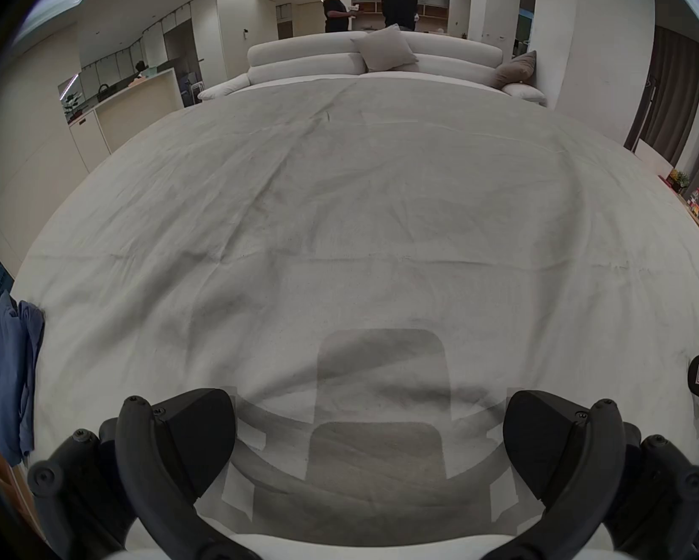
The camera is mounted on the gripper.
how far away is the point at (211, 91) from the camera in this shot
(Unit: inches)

54.6 inches, roughly.

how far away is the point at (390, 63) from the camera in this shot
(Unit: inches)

55.1 inches, roughly.

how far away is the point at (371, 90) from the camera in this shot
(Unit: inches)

14.9 inches, roughly.

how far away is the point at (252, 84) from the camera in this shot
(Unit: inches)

66.9 inches, roughly.

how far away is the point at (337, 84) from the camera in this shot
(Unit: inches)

17.5 inches, roughly.

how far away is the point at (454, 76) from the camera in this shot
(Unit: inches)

53.7 inches, roughly.

